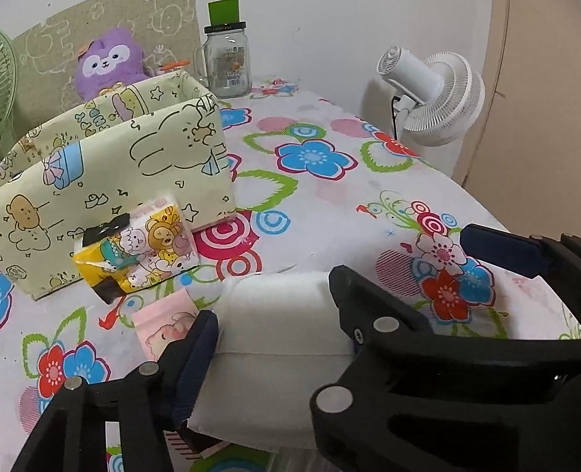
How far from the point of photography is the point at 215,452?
93 millimetres

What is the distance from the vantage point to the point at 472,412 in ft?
0.111

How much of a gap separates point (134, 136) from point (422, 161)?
28.4 cm

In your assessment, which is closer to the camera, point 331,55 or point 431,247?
point 431,247

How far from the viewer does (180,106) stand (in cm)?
12.9

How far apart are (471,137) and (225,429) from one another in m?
1.296

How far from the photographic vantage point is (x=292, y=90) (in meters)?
0.451

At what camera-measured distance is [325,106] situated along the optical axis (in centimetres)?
38.6

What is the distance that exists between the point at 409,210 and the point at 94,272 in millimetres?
234

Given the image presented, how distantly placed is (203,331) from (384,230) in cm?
15.2

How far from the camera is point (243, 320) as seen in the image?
0.114m

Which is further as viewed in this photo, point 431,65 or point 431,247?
point 431,65

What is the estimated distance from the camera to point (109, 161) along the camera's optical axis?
0.121 m

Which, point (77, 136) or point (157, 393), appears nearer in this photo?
point (157, 393)

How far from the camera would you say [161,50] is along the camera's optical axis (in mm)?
414

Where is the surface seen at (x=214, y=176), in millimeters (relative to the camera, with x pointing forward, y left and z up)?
(168, 49, 39)

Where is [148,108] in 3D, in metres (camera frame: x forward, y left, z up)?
(0.231, 0.145, 0.133)
